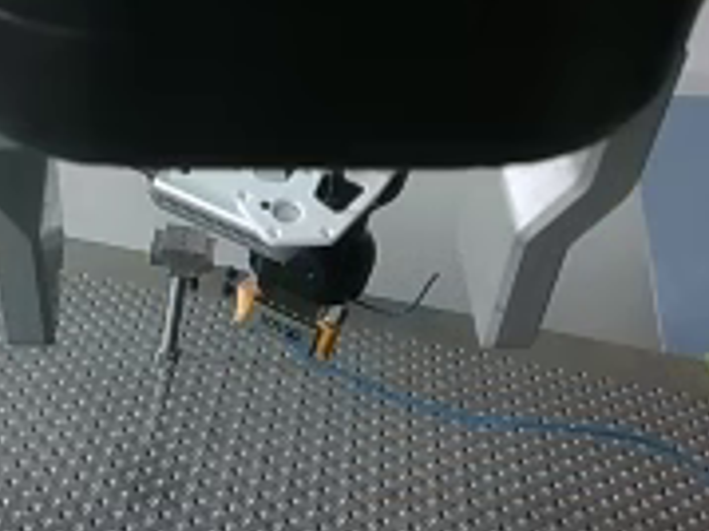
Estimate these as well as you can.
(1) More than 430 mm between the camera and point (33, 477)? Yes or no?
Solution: yes
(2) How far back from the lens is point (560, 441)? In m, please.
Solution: 0.93 m
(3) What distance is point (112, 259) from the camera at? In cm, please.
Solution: 103 cm
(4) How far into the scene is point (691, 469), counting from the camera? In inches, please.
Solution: 37 in
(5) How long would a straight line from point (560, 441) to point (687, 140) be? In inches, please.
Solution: 24 in
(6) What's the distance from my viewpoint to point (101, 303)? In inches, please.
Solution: 38 in
